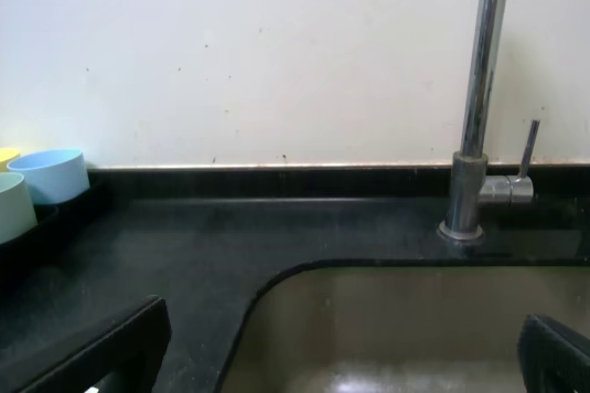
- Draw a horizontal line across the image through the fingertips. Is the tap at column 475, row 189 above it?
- yes
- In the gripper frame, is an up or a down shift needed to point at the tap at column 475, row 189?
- down
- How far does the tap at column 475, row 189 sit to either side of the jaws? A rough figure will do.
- 0.15m right
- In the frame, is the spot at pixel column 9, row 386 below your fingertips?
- yes
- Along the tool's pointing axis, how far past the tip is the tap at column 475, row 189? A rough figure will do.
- 0.30m
